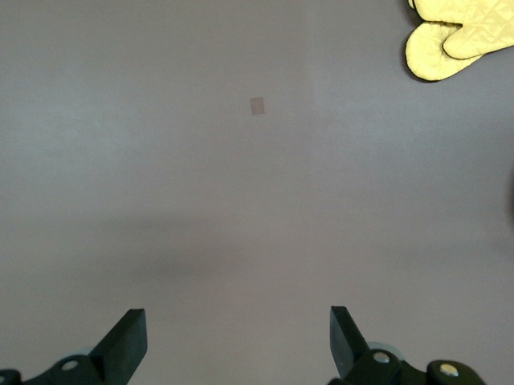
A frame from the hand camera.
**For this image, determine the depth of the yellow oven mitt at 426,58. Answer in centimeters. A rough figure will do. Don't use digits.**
fifty-two centimetres

